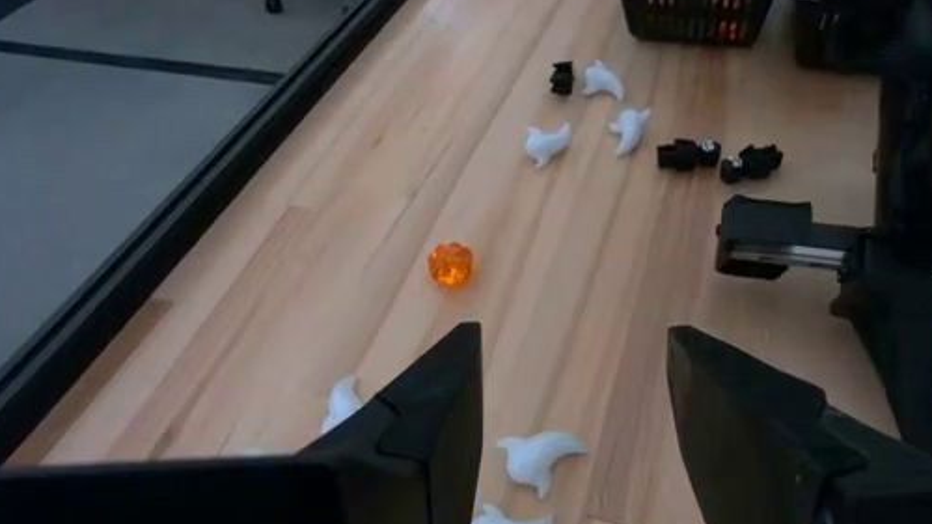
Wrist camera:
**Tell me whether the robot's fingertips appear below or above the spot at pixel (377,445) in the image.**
Above.

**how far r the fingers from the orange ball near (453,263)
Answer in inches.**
7.8

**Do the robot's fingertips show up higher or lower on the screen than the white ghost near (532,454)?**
Higher.

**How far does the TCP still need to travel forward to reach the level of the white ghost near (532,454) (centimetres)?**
10.0

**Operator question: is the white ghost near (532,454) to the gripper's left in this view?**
Yes.

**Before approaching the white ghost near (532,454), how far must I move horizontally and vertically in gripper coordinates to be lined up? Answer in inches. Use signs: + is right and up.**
(-0.6, -4.0)

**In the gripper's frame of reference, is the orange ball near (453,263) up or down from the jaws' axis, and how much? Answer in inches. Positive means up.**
-2.1

